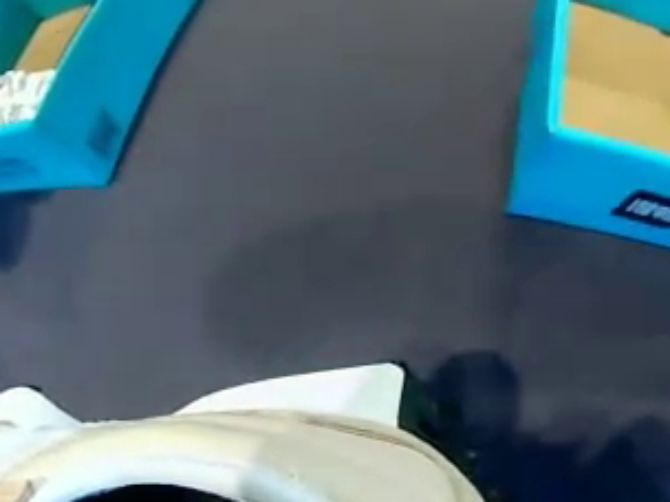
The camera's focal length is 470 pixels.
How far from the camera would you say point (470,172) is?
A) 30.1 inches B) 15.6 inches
B
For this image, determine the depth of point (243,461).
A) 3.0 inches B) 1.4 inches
A
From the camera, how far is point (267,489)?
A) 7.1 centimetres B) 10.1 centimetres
A
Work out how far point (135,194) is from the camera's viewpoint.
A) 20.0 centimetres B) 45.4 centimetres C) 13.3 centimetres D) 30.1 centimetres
B
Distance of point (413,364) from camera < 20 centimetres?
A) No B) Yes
A
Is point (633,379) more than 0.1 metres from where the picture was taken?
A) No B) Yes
B
